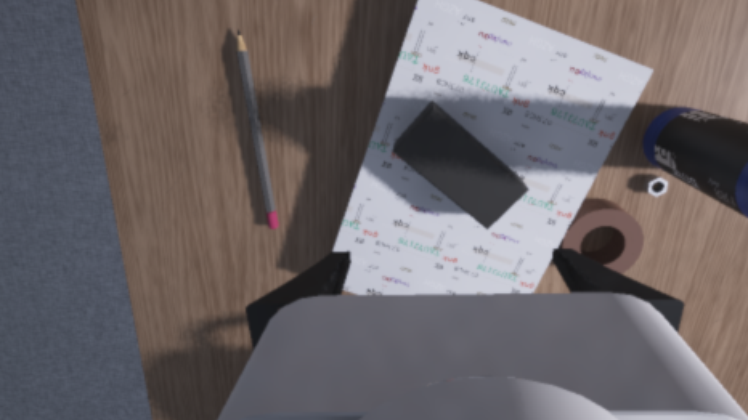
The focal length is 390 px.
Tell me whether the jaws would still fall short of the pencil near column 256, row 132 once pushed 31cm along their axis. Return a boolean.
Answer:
False
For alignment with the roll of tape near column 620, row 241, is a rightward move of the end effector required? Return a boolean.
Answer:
True
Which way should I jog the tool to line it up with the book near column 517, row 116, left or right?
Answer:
Right.
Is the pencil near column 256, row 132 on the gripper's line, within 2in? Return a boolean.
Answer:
False
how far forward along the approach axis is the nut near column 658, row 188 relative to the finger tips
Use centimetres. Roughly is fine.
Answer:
13cm.
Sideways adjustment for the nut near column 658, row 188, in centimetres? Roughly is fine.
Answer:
Right by 16cm.
